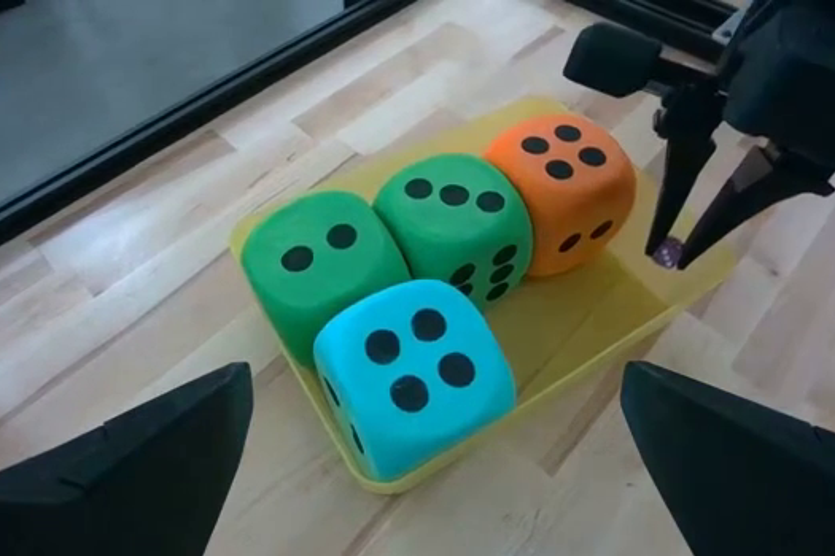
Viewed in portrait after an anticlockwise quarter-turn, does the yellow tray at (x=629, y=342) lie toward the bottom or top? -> top
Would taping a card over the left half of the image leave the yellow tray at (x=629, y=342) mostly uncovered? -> yes
